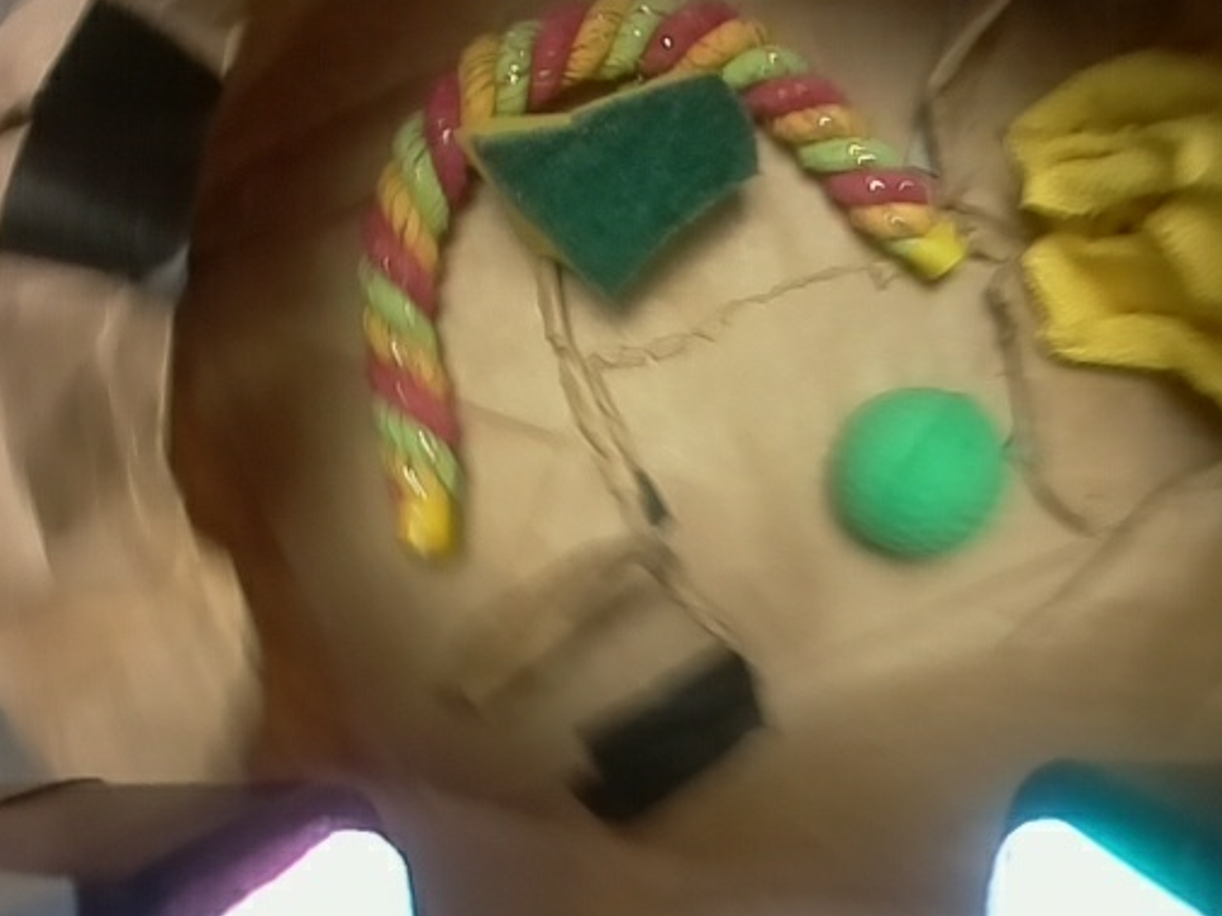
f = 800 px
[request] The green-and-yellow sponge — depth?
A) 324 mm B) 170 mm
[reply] B
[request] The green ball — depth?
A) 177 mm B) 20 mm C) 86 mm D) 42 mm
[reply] A
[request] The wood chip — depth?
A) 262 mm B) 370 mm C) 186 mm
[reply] C
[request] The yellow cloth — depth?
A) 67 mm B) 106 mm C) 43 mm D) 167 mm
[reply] D
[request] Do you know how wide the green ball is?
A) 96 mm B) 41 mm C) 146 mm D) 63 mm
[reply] B
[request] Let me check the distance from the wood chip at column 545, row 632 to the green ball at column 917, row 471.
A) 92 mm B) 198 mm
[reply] A
